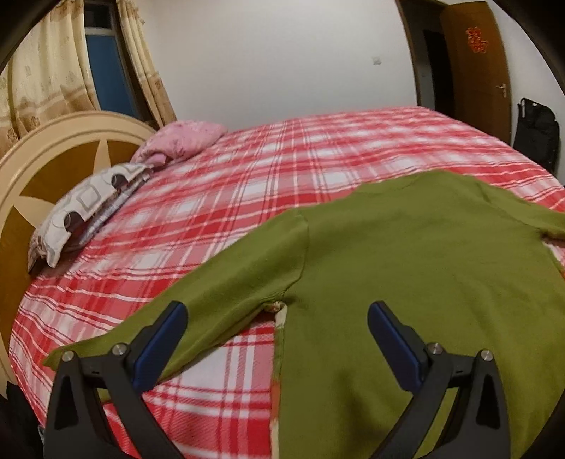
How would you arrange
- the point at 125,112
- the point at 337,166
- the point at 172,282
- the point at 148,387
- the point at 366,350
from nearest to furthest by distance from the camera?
1. the point at 148,387
2. the point at 366,350
3. the point at 172,282
4. the point at 337,166
5. the point at 125,112

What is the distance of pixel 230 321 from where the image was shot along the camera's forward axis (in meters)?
0.183

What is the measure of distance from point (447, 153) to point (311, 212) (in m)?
0.426

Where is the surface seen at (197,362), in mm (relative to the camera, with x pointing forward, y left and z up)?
(169, 73, -112)

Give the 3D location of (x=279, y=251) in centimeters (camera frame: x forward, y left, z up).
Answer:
(23.4, -0.3, -1.0)

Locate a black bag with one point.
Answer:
[536,133]

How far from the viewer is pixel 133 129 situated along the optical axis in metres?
1.026

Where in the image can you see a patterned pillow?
(81,212)

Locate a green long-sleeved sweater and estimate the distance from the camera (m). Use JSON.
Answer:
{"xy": [406, 254], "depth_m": 0.203}

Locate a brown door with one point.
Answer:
[477,63]

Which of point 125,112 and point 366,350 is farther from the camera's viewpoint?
point 125,112

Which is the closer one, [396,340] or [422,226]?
[396,340]

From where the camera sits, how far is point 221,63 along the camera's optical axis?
1.271 metres

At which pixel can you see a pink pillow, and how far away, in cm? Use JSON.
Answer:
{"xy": [179, 142], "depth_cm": 88.8}

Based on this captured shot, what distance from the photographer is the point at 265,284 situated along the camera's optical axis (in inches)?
8.47

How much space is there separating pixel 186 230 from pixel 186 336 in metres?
0.231

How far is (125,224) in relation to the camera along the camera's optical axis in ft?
1.591

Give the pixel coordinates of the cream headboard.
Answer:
(45, 159)

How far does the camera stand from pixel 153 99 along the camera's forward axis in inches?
44.98

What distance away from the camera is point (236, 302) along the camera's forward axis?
20.5cm

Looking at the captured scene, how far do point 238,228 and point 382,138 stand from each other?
1.732ft

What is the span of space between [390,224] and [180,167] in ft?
2.642

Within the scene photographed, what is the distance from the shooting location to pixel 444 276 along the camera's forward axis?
0.547 ft
